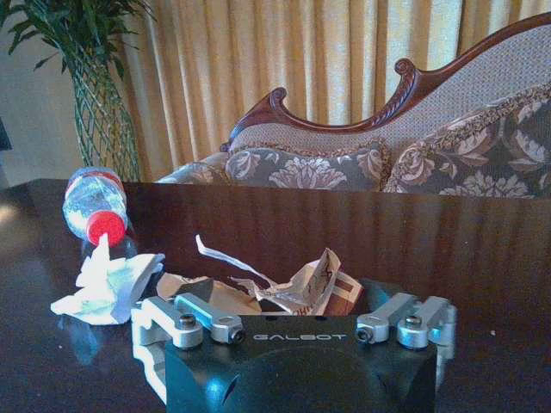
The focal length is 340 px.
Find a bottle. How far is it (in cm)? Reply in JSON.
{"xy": [95, 206], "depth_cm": 32.7}
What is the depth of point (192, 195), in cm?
48.7
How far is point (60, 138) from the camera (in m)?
2.503
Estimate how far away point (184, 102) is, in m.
2.386
